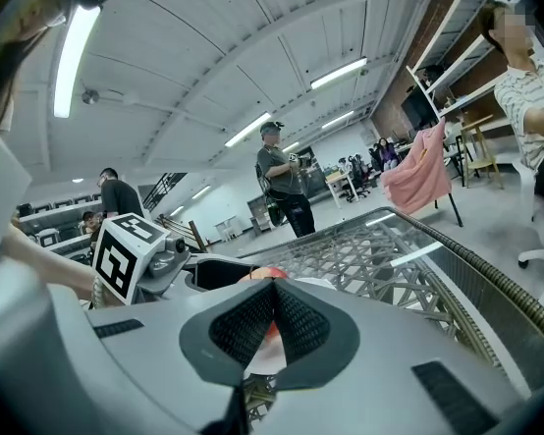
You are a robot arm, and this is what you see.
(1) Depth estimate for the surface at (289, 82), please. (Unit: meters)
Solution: Along the camera's viewing axis, the surface at (289, 82) is 2.31 meters out.
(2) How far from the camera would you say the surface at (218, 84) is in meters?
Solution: Relative to the camera, the surface at (218, 84) sits at a depth of 1.79 meters.
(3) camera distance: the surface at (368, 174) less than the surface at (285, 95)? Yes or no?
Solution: no
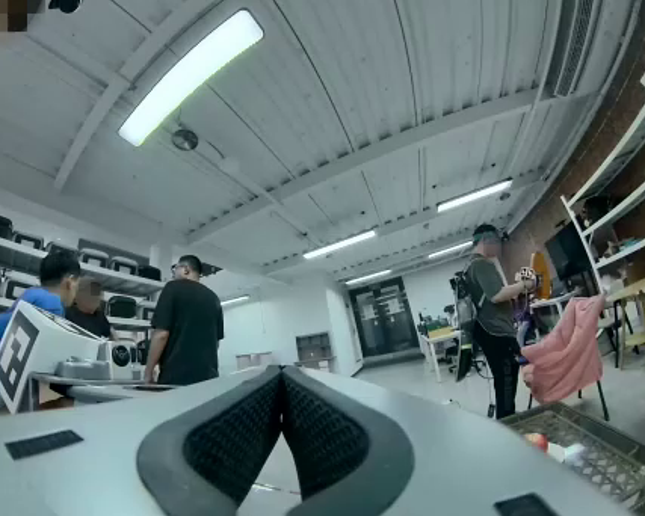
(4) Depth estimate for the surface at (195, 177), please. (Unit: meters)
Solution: Along the camera's viewing axis, the surface at (195, 177) is 2.17 meters out.
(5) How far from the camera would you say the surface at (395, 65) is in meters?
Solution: Relative to the camera, the surface at (395, 65) sits at a depth of 1.56 meters.
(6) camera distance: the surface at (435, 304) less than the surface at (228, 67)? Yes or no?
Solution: no
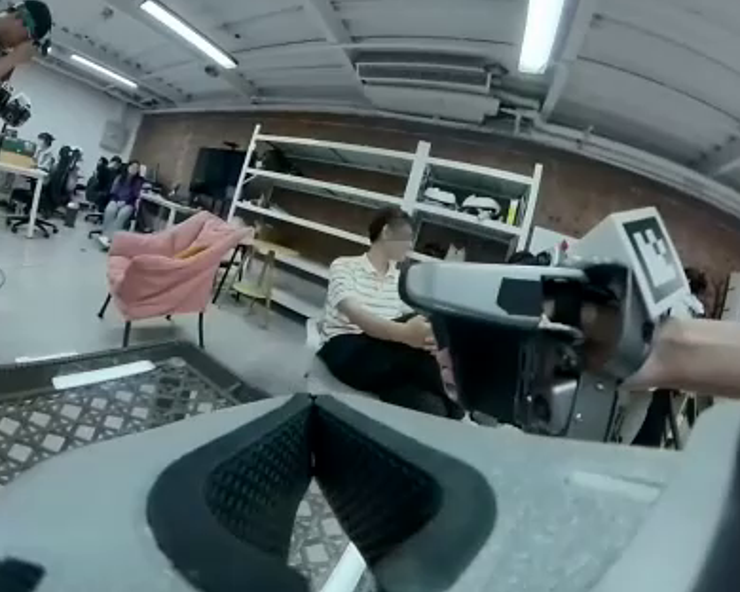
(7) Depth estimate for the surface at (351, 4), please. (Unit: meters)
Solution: Along the camera's viewing axis, the surface at (351, 4) is 1.71 meters out.
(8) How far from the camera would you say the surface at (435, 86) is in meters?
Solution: Relative to the camera, the surface at (435, 86) sits at a depth of 2.35 meters.
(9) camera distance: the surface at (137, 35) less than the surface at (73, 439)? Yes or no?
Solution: no
